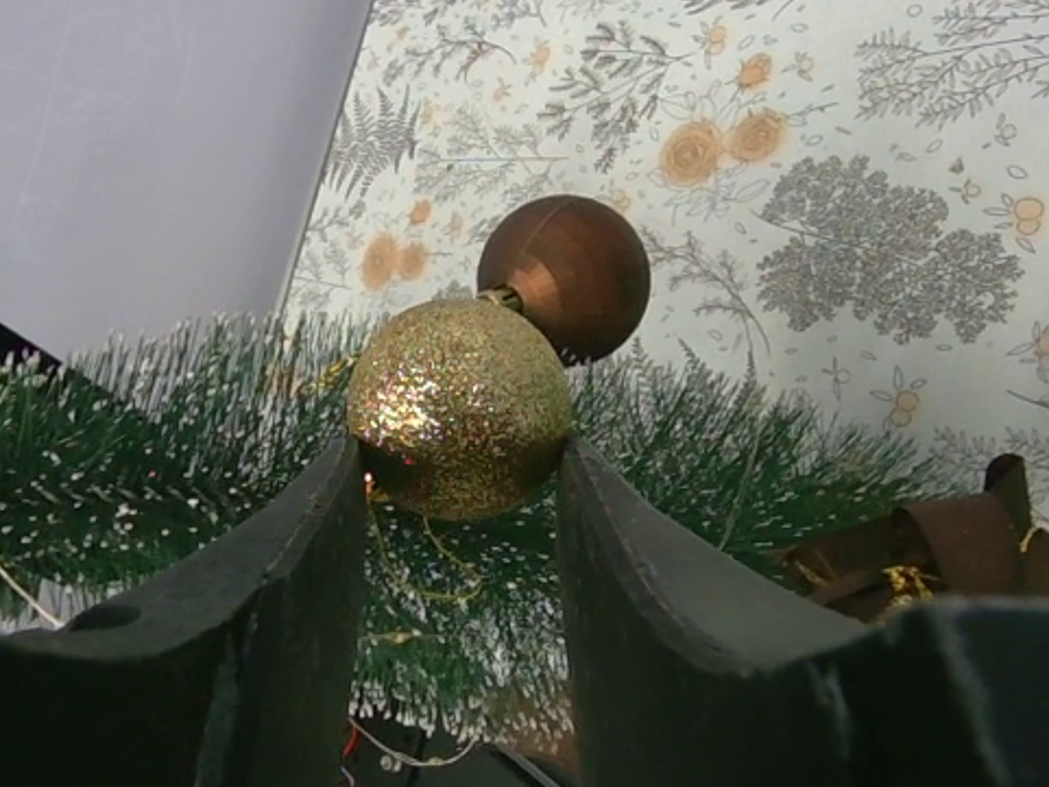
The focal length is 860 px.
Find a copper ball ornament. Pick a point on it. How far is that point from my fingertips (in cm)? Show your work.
Where the fingertips would meet: at (456, 463), depth ≈ 14.9 cm
Copper ball ornament: at (572, 260), depth ≈ 22.2 cm
Ahead = object depth − fingertip depth = 22.2 − 14.9 = 7.3 cm
Right of the fingertips ≈ 2.9 cm
Down from the fingertips ≈ -4.3 cm
Distance = √(ahead² + right² + down²) = √(7.3² + 2.9² + (-4.3)²) = 9.0 cm
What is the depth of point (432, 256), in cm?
64.0
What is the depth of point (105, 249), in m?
0.74
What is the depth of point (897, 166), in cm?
40.7
